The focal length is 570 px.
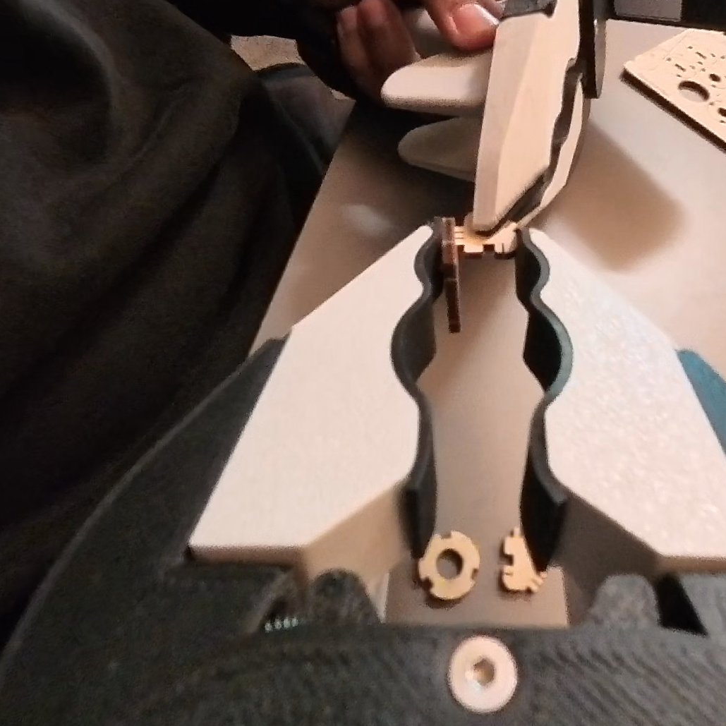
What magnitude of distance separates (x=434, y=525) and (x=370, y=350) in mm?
96

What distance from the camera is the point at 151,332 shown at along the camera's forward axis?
0.673ft

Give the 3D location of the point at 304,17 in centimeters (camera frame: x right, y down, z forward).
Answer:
(-2.4, -15.3, 24.0)

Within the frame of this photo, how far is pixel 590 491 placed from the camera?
0.225 ft

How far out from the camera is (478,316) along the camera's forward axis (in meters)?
0.204

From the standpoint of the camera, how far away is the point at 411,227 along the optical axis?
22.3 centimetres

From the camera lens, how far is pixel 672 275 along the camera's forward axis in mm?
206

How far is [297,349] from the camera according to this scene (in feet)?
0.319

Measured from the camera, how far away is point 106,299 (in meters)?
0.198

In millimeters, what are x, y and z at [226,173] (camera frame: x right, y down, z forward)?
(-50, -77, 231)

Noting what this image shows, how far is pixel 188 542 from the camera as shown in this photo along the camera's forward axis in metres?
0.074

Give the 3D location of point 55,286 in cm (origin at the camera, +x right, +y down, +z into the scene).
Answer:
(-8.0, -2.4, 17.6)

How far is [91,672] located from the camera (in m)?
0.065
